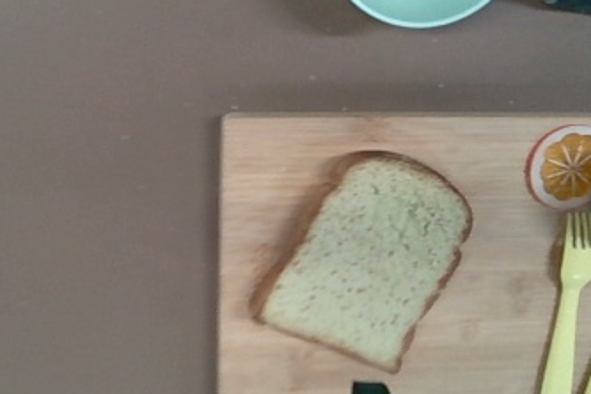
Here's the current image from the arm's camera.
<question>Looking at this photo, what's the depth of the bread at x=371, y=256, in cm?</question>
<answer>45.5 cm.</answer>
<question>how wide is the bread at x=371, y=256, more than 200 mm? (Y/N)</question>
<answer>N.</answer>
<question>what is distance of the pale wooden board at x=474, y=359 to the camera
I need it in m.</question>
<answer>0.497 m.</answer>
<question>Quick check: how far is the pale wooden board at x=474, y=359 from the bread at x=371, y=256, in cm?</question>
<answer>12.6 cm.</answer>
